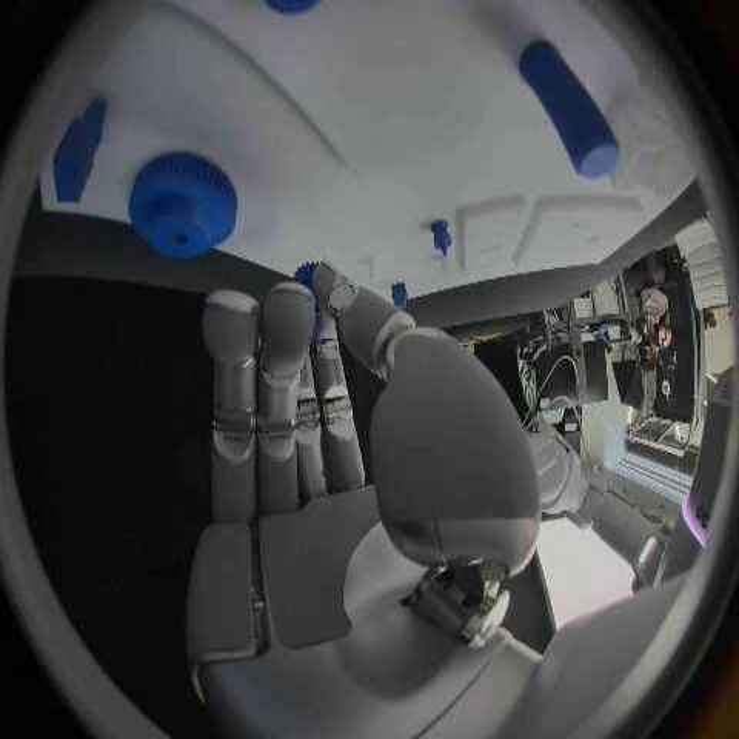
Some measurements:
How far into the scene is pixel (388, 276), counting from the camera?

23.0 cm.

Pixel (465, 216) is how far from pixel (518, 213)?

4.3 cm.

Distance, pixel (427, 277) to pixel (441, 277)?

2.0 cm.

How far is pixel (451, 247) away from pixel (388, 276)?

8.0 cm.

Range to pixel (465, 216)?

12.4 cm.

